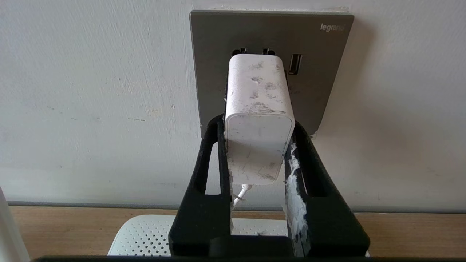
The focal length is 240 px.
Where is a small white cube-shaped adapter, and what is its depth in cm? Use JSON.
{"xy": [259, 117], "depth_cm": 10.4}
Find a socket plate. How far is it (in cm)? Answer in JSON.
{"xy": [292, 33], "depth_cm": 14.1}
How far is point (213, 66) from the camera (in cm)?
15.3
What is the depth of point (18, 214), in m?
0.250
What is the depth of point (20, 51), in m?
0.161
